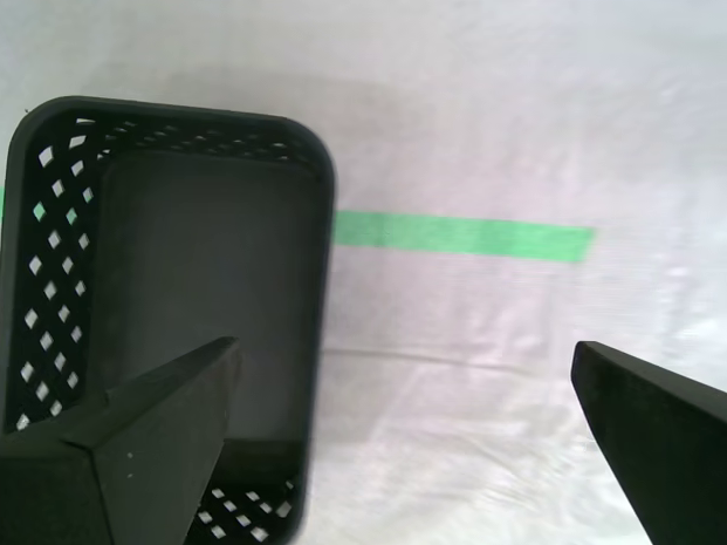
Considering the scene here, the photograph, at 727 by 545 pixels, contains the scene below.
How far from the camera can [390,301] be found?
9.82 inches

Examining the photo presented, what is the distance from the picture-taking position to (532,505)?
253mm

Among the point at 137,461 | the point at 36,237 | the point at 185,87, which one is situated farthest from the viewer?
the point at 185,87

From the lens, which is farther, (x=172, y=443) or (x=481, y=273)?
(x=481, y=273)

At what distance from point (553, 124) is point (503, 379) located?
14.4cm

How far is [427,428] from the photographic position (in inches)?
9.89

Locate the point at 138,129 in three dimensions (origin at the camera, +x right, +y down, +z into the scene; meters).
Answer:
(-0.103, -0.065, 0.207)

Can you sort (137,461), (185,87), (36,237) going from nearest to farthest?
(137,461) < (36,237) < (185,87)

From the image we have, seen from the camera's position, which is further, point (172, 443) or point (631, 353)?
point (631, 353)

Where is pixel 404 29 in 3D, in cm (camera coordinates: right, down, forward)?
(2.2, -13.2, 24.4)

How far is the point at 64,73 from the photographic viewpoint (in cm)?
24.2

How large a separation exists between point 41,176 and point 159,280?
0.073 meters

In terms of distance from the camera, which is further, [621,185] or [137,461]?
[621,185]

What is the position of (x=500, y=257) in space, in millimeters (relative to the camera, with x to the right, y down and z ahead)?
(76, -8, 249)

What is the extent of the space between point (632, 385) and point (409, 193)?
178 millimetres

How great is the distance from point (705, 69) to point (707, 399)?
0.841 ft

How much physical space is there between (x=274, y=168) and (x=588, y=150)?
0.566 feet

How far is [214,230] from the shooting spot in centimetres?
24.4

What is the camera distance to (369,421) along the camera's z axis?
251 mm

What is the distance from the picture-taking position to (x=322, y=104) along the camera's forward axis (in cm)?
24.6

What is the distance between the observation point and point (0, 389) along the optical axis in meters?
0.186

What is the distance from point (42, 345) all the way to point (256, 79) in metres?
0.169

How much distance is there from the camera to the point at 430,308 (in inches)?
9.84
